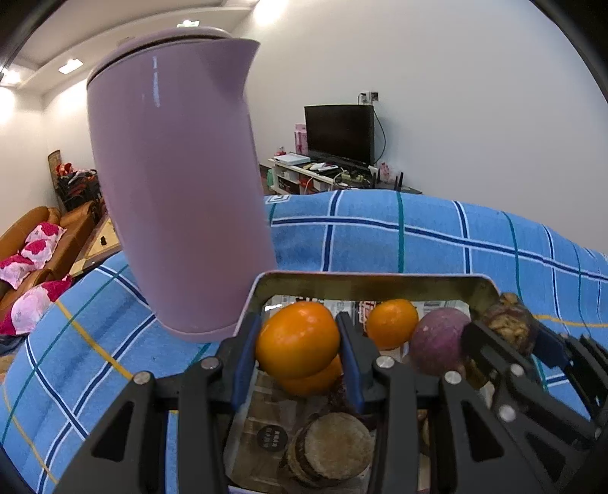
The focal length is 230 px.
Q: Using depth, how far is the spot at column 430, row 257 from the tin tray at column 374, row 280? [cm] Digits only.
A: 8.5
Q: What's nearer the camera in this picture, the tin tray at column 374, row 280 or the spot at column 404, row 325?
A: spot at column 404, row 325
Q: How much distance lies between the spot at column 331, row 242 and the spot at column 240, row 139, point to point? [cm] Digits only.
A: 14.5
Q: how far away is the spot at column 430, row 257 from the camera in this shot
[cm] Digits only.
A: 20.8
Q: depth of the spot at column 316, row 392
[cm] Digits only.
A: 12.2
